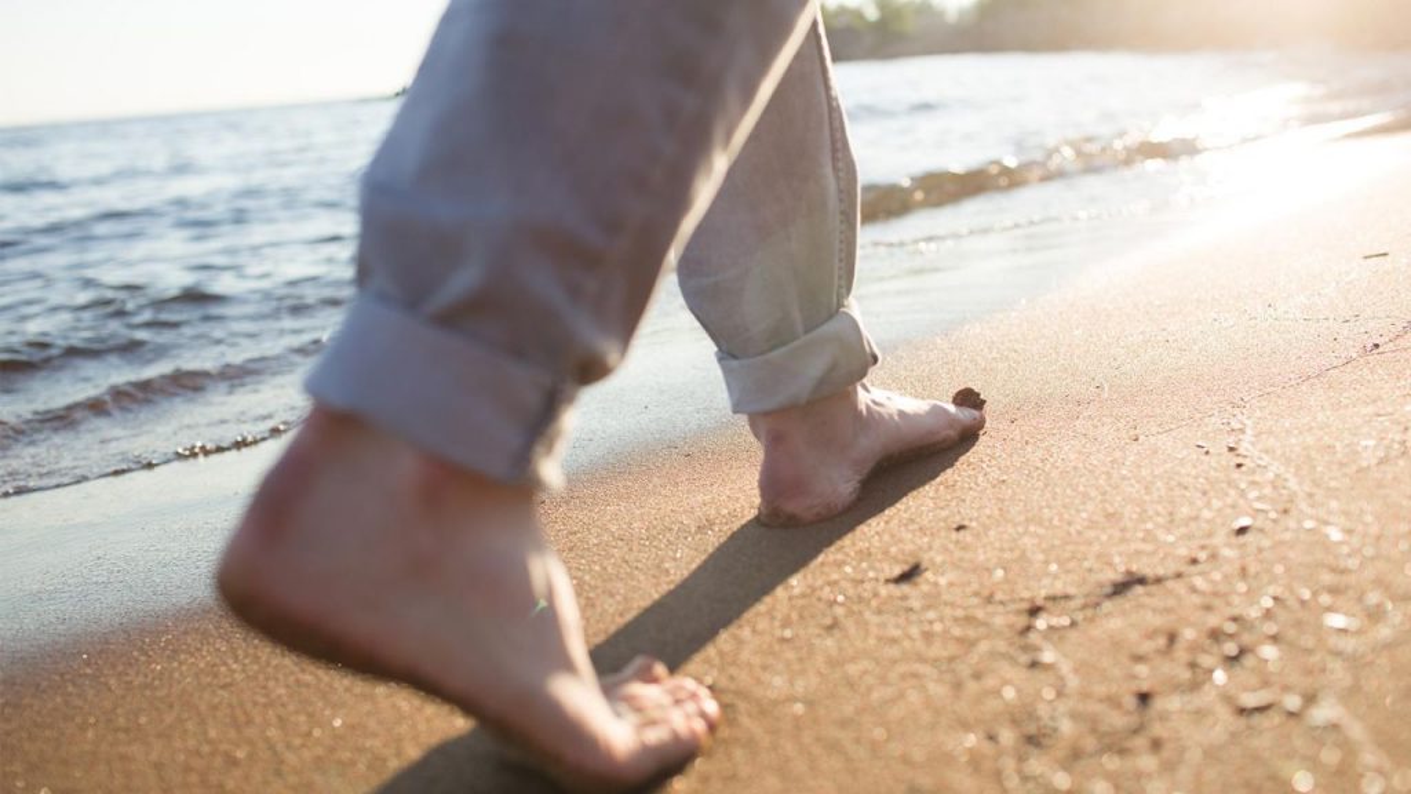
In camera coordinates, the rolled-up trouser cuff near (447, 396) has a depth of 109.9 cm.
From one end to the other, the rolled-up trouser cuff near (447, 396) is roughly 17.0 cm.
